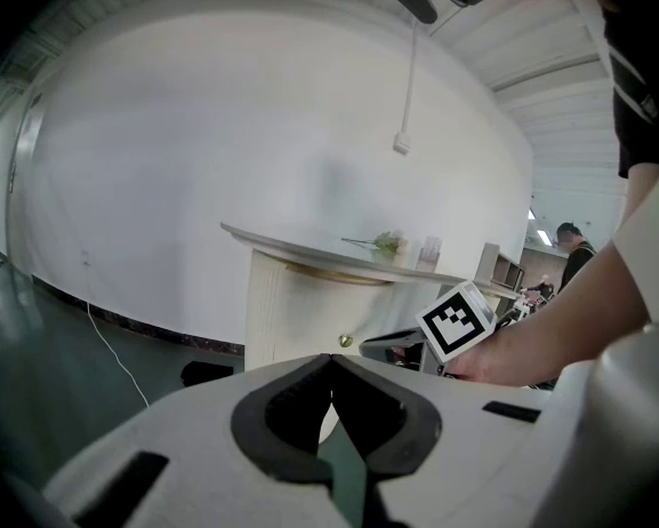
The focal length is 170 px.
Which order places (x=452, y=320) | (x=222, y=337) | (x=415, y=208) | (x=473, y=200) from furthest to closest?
1. (x=473, y=200)
2. (x=415, y=208)
3. (x=222, y=337)
4. (x=452, y=320)

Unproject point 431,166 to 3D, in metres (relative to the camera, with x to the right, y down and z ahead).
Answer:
(0.607, -0.592, 0.874)

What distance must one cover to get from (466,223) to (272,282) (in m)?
1.353

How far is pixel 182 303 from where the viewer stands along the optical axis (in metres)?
0.719

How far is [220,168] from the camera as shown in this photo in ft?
2.094

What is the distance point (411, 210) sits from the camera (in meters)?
0.905

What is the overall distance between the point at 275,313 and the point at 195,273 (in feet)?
2.118

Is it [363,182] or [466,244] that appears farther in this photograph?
[466,244]

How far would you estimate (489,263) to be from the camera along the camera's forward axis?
1111mm

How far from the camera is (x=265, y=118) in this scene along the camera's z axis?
24.72 inches

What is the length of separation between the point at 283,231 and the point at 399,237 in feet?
1.707

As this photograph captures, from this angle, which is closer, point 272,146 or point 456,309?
point 456,309

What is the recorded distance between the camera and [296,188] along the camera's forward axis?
0.738m

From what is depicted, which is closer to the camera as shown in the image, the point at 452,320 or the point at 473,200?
the point at 452,320

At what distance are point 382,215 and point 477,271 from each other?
1.080 meters

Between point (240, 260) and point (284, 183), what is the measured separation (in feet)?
1.328

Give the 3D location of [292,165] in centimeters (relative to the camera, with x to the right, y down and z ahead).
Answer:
(-16.4, -44.7, 71.1)

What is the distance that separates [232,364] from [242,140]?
3.620 ft

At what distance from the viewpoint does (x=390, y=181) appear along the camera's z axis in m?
0.836

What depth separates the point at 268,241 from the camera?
0.212m

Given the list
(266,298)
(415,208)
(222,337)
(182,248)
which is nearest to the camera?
(266,298)

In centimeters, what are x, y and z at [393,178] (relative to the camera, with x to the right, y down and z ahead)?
(33.9, -45.6, 83.8)

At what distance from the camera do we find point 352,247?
80.3 centimetres
